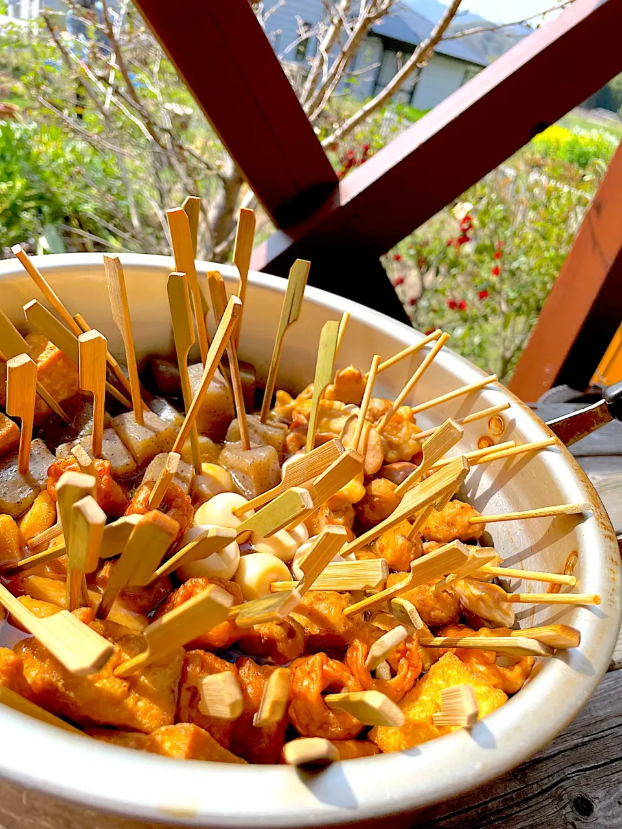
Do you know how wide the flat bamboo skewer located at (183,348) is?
about 0.9 cm
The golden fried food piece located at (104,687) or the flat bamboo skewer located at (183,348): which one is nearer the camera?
the golden fried food piece
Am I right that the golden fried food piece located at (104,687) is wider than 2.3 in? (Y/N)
N
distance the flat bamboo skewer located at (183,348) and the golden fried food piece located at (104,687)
about 17.6 cm
